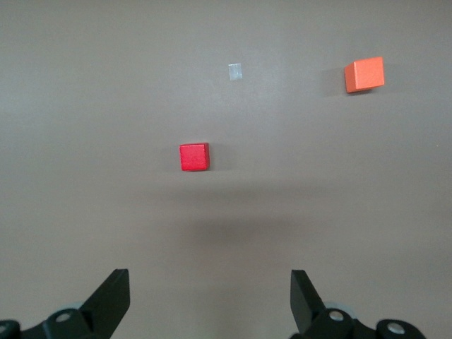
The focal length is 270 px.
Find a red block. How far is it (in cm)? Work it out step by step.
Location: (195, 159)
Edges: (180, 158), (209, 156)
Size in pixels = √((209 − 180)² + (158 − 156)²) = 29 px
Actual size ≈ 5.4 cm
Depth = focal length × actual size ÷ size in pixels = 270 × 5.4 ÷ 29 = 50.3 cm
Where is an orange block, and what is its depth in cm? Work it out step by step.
Location: (364, 74)
Edges: (362, 59), (367, 89)
Size in pixels = √((367 − 362)² + (89 − 59)²) = 30 px
Actual size ≈ 5.3 cm
Depth = focal length × actual size ÷ size in pixels = 270 × 5.3 ÷ 30 = 47.7 cm
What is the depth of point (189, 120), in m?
0.56
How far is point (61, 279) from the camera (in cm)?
63.1
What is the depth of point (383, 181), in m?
0.55
